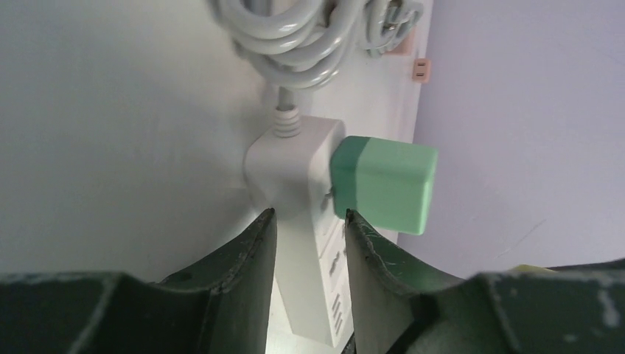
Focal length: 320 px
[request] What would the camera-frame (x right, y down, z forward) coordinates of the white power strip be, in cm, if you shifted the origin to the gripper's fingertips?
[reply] [-0.9, -2.4, -1.8]
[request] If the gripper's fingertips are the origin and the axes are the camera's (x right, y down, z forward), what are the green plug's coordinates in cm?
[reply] [3.1, -2.2, -1.2]
